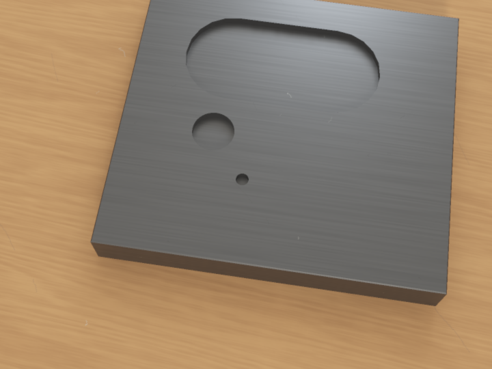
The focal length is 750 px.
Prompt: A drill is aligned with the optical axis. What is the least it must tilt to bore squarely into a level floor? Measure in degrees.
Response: 24 degrees

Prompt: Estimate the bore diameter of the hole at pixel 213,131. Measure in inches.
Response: 0.8 inches

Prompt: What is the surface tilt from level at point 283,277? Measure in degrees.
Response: 90 degrees

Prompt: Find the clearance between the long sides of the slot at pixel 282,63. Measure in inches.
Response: 1.8 inches

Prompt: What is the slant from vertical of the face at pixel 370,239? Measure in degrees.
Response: 90 degrees

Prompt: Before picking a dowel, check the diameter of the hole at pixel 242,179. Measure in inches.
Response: 0.2 inches

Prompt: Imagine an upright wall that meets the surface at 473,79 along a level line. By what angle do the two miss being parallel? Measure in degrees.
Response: 90 degrees

